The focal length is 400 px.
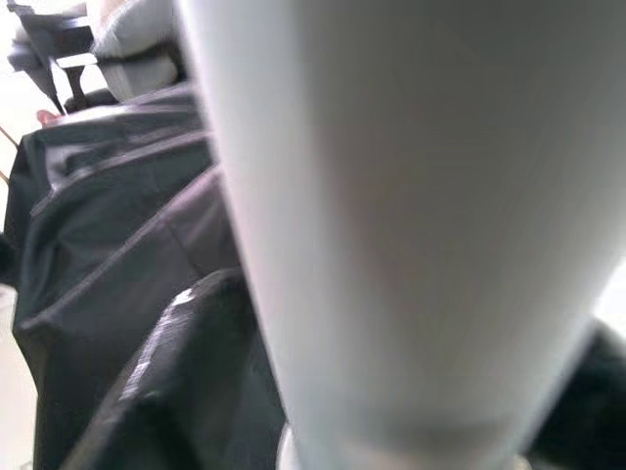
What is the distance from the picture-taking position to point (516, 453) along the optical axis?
6.6 centimetres

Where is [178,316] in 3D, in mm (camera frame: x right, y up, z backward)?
(-23, -15, -67)

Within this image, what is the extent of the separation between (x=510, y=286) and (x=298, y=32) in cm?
3.9

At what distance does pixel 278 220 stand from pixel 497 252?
0.026 metres

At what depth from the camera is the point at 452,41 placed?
3.4 centimetres

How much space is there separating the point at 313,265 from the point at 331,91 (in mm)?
21

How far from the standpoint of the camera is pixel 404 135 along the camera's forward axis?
0.037 meters

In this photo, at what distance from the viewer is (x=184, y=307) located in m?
0.070

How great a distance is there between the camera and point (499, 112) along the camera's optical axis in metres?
0.037

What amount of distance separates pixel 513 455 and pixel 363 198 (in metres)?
0.056

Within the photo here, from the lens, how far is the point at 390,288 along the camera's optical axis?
47 mm

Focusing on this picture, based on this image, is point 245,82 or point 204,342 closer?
point 245,82

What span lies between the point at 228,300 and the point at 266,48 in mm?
50

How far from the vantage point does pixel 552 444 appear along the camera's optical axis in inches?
2.43

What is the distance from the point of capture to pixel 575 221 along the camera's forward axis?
0.046m

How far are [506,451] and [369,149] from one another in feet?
0.191

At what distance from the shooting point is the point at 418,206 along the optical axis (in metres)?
0.042

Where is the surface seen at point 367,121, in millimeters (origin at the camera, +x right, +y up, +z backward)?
(5, 10, -37)

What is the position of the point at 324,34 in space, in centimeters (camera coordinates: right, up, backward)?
(0.1, 1.7, -3.4)

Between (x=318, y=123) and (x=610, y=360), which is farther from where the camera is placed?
(x=610, y=360)
